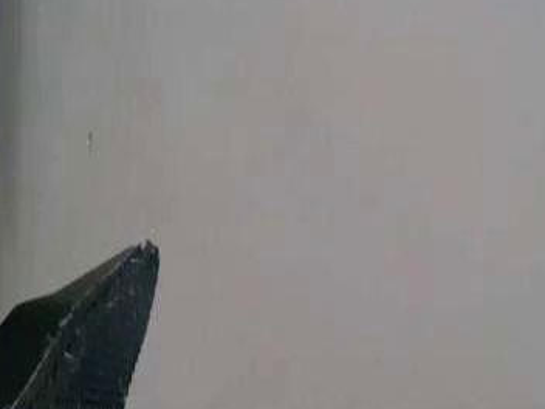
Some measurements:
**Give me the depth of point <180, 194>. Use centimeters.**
40.8 centimeters

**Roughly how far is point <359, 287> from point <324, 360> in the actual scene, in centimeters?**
5.9 centimeters

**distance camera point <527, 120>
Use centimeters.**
42.5 centimeters

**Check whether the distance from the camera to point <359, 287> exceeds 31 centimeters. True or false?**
True

